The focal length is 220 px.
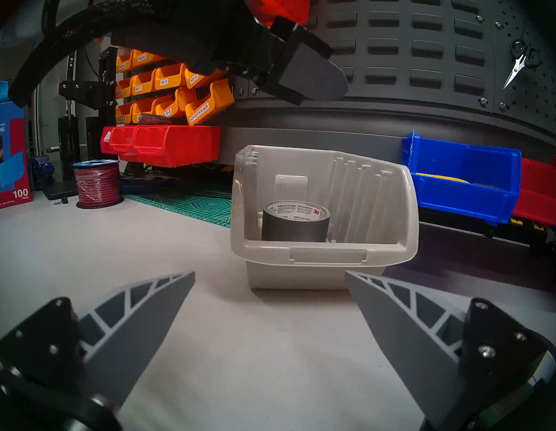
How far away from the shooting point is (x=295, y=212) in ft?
1.085

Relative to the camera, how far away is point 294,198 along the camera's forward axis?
1.215ft

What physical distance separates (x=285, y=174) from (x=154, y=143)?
24.6 centimetres

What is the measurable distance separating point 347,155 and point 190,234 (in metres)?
0.251

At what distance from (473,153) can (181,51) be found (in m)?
0.353

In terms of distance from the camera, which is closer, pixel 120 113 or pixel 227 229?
pixel 227 229

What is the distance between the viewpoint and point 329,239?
321 mm

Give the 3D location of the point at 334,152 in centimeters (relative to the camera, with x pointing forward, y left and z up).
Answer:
(33.7, -8.7, 9.7)

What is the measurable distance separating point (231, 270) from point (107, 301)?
0.584 feet

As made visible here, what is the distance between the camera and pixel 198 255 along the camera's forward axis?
0.863 ft

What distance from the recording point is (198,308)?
0.182 metres

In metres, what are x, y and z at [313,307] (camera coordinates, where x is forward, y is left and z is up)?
(0.195, -0.032, -0.082)

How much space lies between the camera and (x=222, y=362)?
0.137 metres

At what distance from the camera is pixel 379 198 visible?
21.2 cm

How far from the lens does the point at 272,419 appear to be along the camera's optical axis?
10.5 centimetres

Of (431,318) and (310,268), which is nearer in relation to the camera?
(431,318)

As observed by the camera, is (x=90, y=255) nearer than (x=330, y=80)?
No
